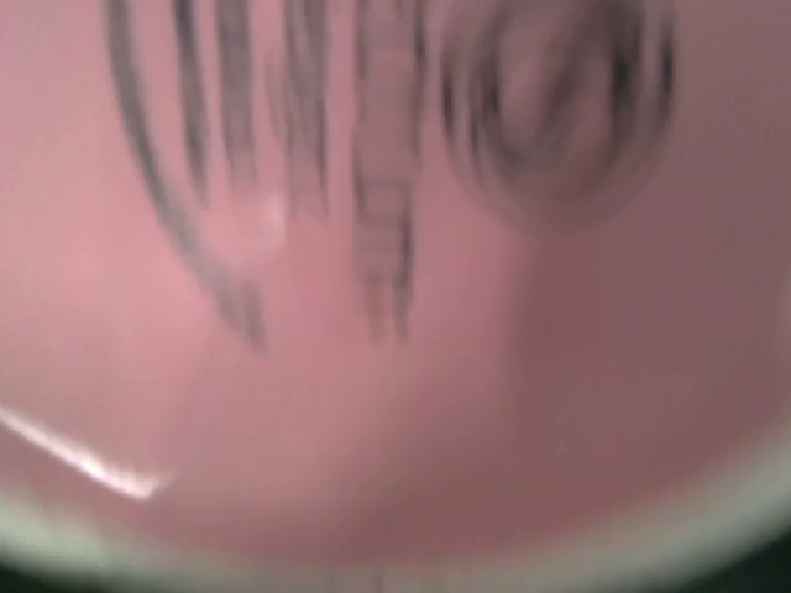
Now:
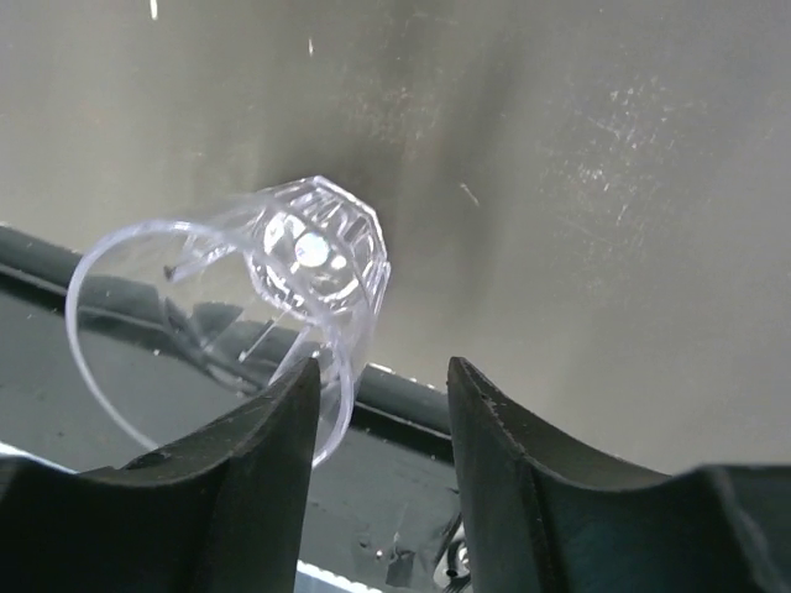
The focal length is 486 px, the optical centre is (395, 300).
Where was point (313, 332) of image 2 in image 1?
out of view
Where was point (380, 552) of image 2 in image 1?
out of view
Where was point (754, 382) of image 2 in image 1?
out of view
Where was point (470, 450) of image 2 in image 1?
on the gripper
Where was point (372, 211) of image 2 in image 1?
out of view
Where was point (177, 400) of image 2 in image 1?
out of view
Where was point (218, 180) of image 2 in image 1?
out of view
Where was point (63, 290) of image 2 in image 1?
out of view
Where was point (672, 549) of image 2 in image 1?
on the gripper
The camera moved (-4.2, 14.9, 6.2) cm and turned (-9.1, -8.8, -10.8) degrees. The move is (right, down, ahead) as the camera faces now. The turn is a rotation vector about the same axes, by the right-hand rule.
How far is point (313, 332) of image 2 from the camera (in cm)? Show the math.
Match in image 1: out of view, so can't triangulate
Depth: about 22.5 cm
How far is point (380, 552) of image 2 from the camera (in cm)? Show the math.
Match in image 1: out of view, so can't triangulate
Depth: about 27.9 cm
